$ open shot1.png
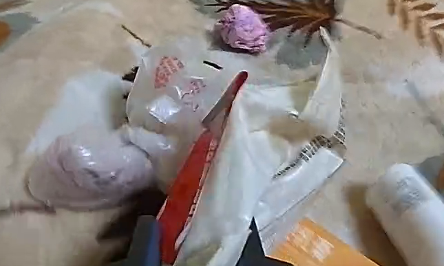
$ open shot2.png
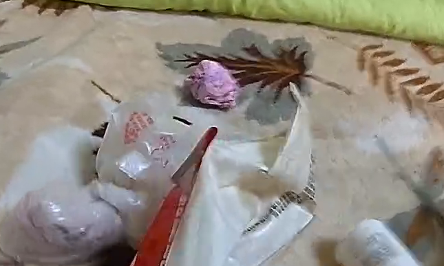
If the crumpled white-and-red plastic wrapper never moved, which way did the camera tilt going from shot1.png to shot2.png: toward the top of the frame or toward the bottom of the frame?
toward the top of the frame

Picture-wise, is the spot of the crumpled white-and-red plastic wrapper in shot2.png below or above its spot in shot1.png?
below

